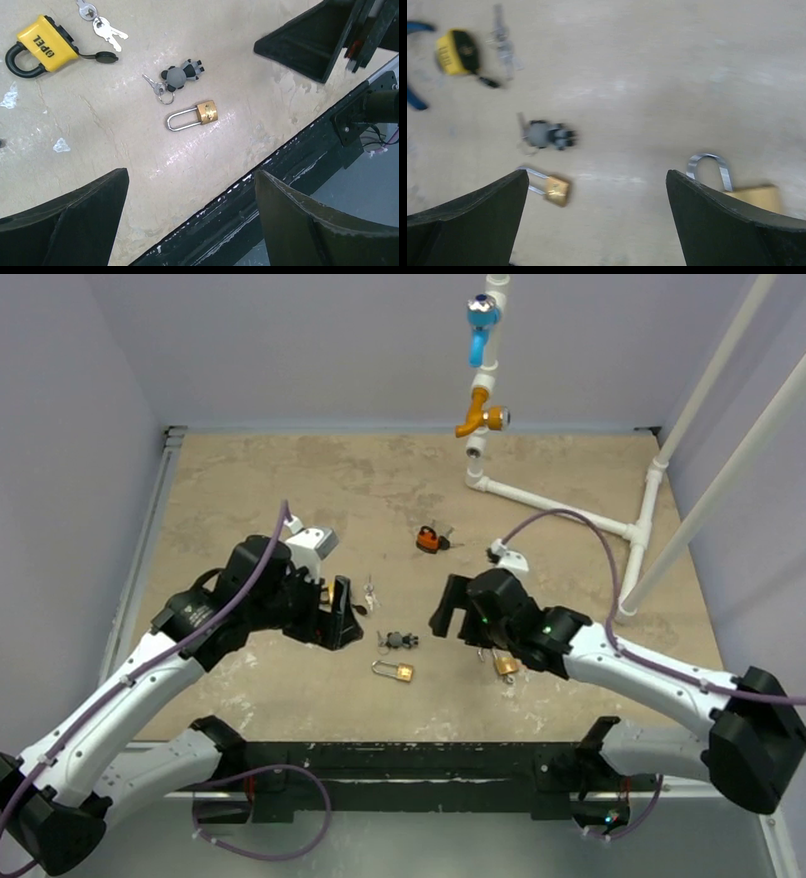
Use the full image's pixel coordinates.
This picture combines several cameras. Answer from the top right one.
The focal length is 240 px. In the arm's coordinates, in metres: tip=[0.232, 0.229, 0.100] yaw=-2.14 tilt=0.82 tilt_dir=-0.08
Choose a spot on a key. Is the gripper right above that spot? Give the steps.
Key: at (504, 48)
Where the gripper would land: (639, 155)
Offset right in the image ~ -0.156 m
Offset up in the image ~ 0.110 m
Image right, in the arm's axes = (cos(yaw), sin(yaw)) = (cos(-2.14), sin(-2.14)) = (-0.539, -0.842)
Image up, in the arm's axes = (-sin(yaw), cos(yaw)) = (0.842, -0.539)
Move = offset right * image right + offset up * image up = -0.156 * (-0.539, -0.842) + 0.110 * (0.842, -0.539) = (0.177, 0.072) m
New position = tip + move = (0.232, 0.229) + (0.177, 0.072) = (0.409, 0.301) m
Length of the move = sqrt(0.177**2 + 0.072**2) = 0.191 m
Lined up (within 0.02 m)? 0.191 >= 0.02, so no
